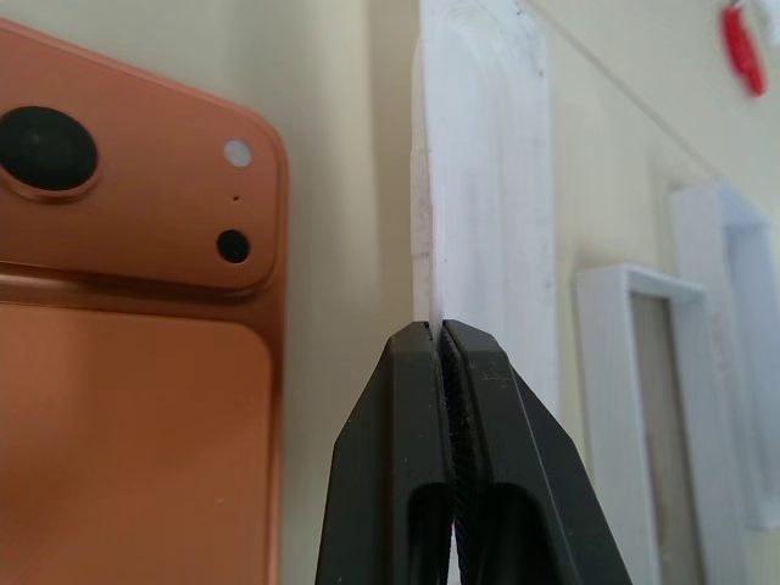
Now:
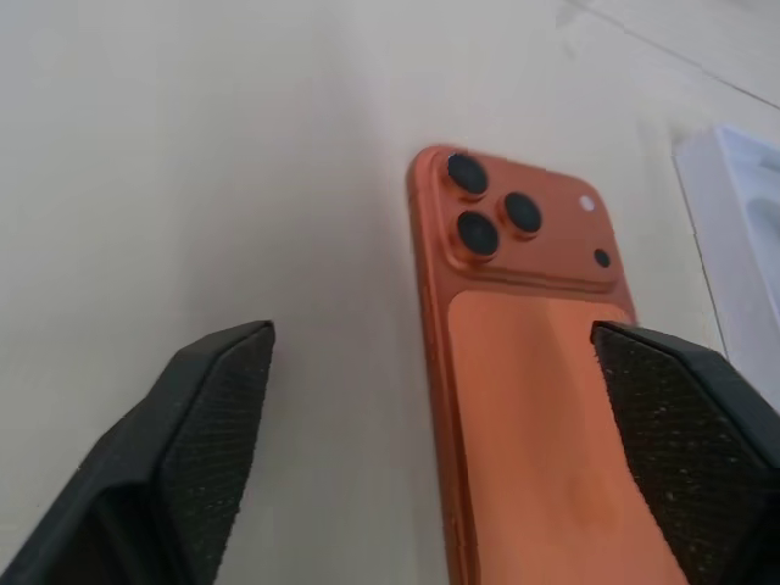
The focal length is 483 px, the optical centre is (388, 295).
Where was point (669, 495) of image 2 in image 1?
on the gripper
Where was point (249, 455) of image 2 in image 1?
on the gripper
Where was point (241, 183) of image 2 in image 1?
out of view
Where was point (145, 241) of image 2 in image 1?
out of view
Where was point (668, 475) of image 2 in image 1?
on the gripper
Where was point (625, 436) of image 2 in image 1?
on the gripper
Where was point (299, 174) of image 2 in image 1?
out of view
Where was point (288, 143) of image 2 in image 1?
out of view
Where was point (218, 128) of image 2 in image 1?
out of view
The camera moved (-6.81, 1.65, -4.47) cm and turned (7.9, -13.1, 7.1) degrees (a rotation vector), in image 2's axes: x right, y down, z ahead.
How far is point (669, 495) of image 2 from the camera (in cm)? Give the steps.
Match in image 1: it moves with the camera, so can't triangulate
Estimated depth ≈ 7.3 cm
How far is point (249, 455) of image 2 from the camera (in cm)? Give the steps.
Match in image 1: it moves with the camera, so can't triangulate
Estimated depth ≈ 8.4 cm
